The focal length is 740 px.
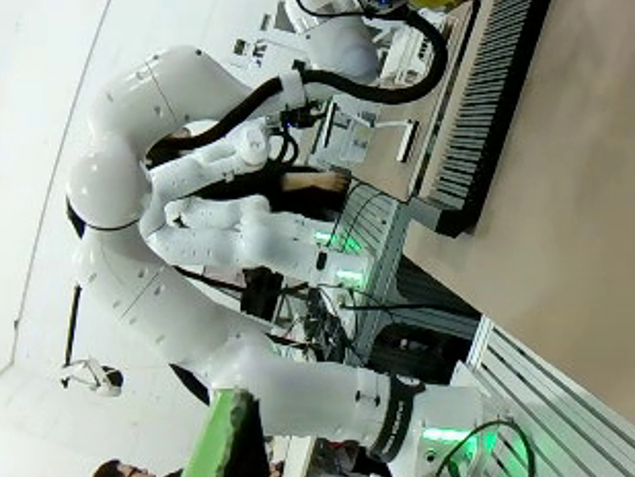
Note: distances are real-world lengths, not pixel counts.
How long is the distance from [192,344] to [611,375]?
0.641m

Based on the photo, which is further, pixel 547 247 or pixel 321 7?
pixel 321 7

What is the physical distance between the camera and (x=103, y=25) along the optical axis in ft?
15.527

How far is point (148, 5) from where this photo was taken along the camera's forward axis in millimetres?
4728

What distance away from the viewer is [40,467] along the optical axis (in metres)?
4.055

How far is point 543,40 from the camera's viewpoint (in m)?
0.844

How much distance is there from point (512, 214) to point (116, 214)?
0.525m

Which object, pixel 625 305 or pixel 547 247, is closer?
pixel 625 305

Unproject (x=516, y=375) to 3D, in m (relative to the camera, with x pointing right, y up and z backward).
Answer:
(0.275, -0.195, -0.995)

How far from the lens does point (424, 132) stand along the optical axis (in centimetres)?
202.3

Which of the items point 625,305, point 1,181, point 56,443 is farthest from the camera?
point 1,181

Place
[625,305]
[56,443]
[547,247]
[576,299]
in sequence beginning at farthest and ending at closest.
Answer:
1. [56,443]
2. [547,247]
3. [576,299]
4. [625,305]

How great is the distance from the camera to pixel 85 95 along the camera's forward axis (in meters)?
4.802

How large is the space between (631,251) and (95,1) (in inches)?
189.40

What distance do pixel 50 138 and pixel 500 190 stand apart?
14.958 ft

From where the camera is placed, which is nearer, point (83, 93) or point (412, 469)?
point (412, 469)

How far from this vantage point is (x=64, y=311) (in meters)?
5.093

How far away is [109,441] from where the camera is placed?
4.751m

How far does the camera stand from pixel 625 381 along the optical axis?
478 mm

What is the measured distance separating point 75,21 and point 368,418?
4432 mm

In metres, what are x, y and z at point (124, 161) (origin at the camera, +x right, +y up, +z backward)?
(-0.268, 0.102, -0.991)

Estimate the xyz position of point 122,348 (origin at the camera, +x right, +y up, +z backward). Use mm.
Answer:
(-1355, -755, -4937)

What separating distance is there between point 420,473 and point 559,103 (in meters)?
0.561
